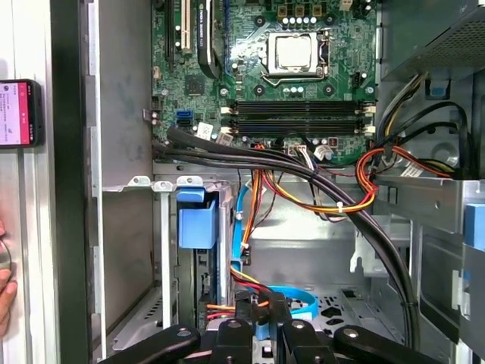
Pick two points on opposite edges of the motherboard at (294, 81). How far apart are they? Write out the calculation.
Real span ≈ 24.1 cm
Edge pixels: (153, 80), (374, 82)
Span in the image = √((374 - 153)² + (82 - 80)²) = 221 px
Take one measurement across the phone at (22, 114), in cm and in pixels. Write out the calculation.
Real span ≈ 7.8 cm
Edge pixels: (22, 80), (22, 147)
Span in the image = 147 - 80 = 67 px
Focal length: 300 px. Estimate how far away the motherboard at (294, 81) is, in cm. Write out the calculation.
Distance = focal length × real span / span in the image = 300 × 24.1 / 221 = 32.7 cm
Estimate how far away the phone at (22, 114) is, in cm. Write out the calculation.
Distance = focal length × real span / span in the image = 300 × 7.8 / 67 = 34.9 cm
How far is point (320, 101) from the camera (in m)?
0.320
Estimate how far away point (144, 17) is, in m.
0.317
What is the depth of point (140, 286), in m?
0.302
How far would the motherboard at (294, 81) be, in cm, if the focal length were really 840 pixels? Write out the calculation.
Distance = focal length × real span / span in the image = 840 × 24.1 / 221 = 91.6 cm
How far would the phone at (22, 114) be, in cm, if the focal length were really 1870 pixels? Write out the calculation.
Distance = focal length × real span / span in the image = 1870 × 7.8 / 67 = 217.7 cm
